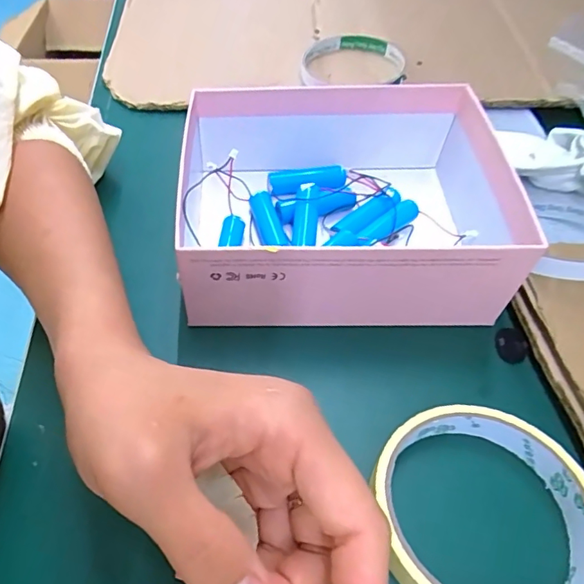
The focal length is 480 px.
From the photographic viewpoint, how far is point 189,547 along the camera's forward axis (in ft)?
0.371

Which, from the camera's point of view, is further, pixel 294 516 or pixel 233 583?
pixel 294 516

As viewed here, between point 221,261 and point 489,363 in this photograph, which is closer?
point 221,261

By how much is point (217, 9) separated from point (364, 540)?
2.854 ft

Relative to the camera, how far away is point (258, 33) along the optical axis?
0.813 m

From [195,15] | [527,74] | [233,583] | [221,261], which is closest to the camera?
[233,583]

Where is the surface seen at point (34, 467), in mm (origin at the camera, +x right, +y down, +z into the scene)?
(-118, 80, 199)

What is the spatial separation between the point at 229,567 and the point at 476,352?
0.606ft

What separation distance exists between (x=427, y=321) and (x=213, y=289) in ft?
0.382

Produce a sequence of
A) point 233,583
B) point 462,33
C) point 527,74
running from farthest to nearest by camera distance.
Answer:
point 462,33 → point 527,74 → point 233,583

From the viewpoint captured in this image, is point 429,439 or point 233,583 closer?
point 233,583

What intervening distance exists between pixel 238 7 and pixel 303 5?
135 millimetres

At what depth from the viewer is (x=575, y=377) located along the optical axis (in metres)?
0.237

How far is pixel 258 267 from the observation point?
0.739 ft

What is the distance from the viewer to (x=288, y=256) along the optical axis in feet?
0.726

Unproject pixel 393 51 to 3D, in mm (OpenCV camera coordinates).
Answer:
(78, -190, 426)

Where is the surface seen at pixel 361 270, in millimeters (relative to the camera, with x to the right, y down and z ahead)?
(31, -9, 231)

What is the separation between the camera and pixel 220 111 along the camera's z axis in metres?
0.312

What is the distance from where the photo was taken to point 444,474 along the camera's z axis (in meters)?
0.232

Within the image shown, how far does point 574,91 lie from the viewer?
0.403 m

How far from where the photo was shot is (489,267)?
0.237 m

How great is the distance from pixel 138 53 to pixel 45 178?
812 mm

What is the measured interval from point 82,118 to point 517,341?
0.279m
